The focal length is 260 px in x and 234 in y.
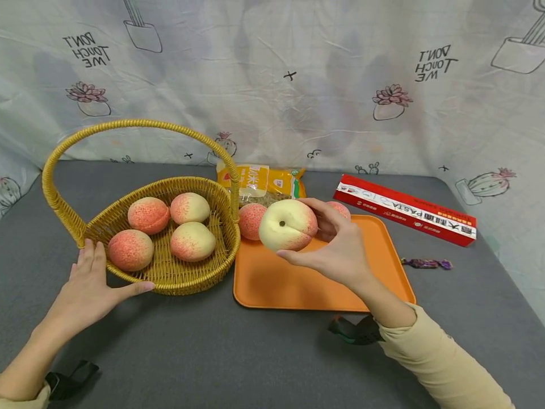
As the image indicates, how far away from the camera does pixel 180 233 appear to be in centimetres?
43.2

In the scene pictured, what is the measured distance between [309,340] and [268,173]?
37.7 centimetres

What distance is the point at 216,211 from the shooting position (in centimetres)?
54.6

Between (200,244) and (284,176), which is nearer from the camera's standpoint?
(200,244)

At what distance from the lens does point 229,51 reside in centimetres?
45.9

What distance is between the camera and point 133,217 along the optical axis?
1.466 ft

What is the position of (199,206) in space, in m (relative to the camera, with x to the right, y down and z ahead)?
(-0.137, 0.005, 0.489)

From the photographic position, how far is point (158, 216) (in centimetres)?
45.9

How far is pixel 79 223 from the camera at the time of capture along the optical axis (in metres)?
0.382

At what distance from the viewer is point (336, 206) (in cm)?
51.9

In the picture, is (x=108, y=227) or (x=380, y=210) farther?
(x=380, y=210)

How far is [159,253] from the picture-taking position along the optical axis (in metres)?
0.477

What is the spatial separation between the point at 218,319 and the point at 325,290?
190 mm

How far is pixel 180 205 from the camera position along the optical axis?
1.541ft

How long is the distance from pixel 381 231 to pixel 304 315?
251 millimetres

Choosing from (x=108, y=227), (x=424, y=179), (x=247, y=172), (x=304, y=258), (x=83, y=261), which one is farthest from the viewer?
(x=424, y=179)

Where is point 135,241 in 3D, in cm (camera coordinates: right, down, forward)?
(-22.3, 6.6, 41.0)

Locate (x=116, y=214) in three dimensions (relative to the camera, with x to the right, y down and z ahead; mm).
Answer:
(-288, 21, 460)

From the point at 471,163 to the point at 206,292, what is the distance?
618mm

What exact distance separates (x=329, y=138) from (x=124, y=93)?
1.494 ft

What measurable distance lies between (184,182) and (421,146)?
0.537 metres

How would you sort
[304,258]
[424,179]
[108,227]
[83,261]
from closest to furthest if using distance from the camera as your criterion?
[304,258], [83,261], [108,227], [424,179]

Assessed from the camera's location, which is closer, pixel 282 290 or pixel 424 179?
pixel 282 290
